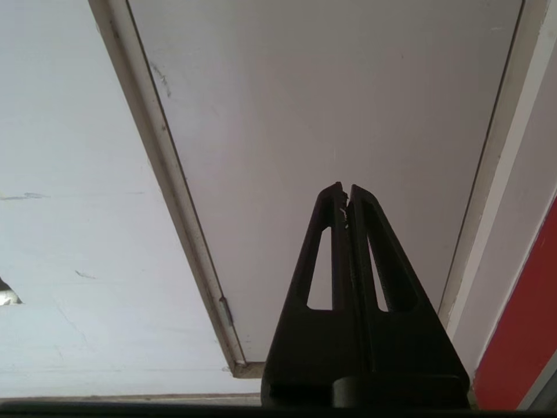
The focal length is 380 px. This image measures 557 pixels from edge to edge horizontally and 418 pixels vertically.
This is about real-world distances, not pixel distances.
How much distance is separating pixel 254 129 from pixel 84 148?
0.881 feet

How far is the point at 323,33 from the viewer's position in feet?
1.675

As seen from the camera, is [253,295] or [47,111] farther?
[253,295]

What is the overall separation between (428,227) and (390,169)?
0.163 meters

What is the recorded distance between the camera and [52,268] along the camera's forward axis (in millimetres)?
826

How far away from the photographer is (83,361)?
1085 millimetres

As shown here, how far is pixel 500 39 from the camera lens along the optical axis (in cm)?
49.4

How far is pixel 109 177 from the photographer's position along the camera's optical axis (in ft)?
2.165

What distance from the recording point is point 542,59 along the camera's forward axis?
19.03 inches

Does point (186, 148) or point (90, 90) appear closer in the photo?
point (90, 90)

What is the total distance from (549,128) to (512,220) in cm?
18.5

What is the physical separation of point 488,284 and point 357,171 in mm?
392

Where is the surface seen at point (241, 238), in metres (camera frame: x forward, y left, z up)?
(0.771, 0.073, -0.059)

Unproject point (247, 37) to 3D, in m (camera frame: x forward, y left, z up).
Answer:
(0.523, 0.042, 0.233)

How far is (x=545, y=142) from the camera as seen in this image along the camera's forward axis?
21.39 inches

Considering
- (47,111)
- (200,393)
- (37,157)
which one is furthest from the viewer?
(200,393)

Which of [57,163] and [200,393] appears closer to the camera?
[57,163]

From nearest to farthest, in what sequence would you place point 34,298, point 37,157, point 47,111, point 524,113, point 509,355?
point 524,113 → point 47,111 → point 37,157 → point 509,355 → point 34,298

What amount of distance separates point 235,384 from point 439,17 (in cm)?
105.3

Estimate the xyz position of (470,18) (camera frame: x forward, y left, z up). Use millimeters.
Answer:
(481, -253, 252)

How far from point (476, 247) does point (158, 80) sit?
64.4 centimetres

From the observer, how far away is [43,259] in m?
0.808

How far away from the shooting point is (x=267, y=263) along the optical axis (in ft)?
2.676
